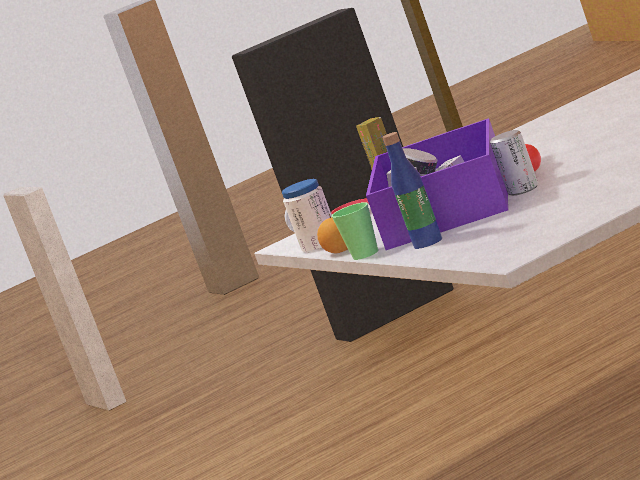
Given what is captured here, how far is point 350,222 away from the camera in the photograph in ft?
14.151

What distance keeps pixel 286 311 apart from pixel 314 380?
0.891 metres

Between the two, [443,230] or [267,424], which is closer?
[443,230]

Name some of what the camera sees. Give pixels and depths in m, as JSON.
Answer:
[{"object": "bottle", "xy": [411, 196], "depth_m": 4.221}, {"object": "cup", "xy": [357, 230], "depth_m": 4.319}]

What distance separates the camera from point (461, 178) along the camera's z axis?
4288mm

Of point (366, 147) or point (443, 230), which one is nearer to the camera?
point (443, 230)

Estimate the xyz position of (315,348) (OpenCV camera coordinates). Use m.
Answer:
(-0.013, 0.318, 6.297)

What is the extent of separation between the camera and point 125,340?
725.0 cm

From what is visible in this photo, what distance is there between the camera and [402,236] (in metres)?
4.327

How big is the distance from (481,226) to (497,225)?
0.158 feet

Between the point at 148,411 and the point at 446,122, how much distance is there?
4.096 feet

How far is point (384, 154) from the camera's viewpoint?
4.669 metres

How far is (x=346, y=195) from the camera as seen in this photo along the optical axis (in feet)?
20.343

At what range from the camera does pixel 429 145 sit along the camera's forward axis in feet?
15.278

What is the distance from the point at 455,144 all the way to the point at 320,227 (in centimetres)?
40.1

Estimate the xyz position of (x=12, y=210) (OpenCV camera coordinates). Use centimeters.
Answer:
(-92.0, -8.8, 643.6)

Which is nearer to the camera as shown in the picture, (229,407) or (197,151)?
(229,407)

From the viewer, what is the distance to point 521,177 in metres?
4.379
